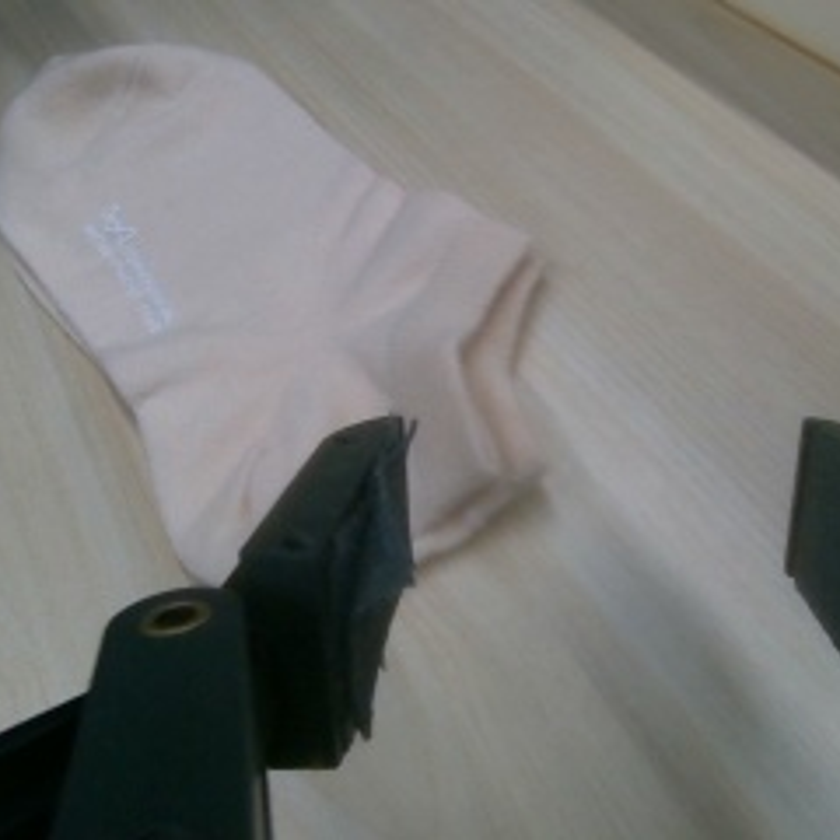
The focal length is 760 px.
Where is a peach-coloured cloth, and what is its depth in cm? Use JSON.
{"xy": [288, 299], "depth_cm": 18.4}
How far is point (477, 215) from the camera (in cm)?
19.1
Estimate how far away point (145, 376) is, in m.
0.175
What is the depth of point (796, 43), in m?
0.209
